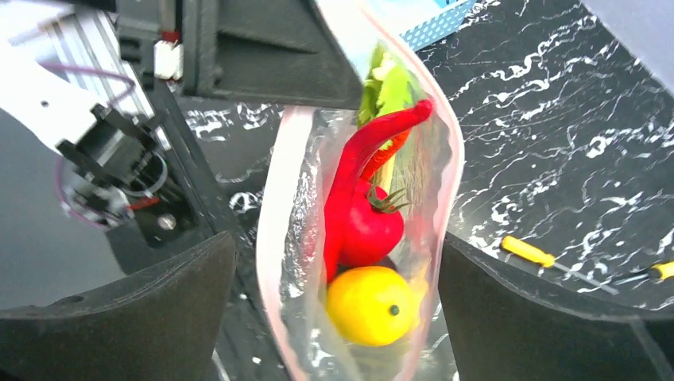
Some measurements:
Do you know how far the fingertips are from the red pepper near [394, 123]?

2.4 inches, roughly.

